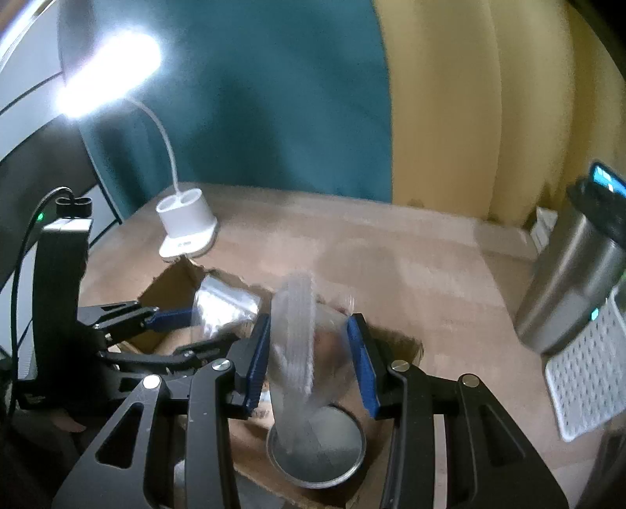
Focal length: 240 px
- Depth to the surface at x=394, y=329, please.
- It's roughly 9 inches from the lens.
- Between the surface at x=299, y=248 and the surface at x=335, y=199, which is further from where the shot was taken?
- The more distant is the surface at x=335, y=199.
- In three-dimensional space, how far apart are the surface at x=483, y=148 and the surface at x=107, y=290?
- That's roughly 25 inches.
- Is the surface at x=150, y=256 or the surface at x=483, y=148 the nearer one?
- The surface at x=483, y=148 is nearer.
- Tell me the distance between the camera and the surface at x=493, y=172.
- Approximately 10 inches.
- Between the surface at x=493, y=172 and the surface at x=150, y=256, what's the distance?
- About 22 inches apart.
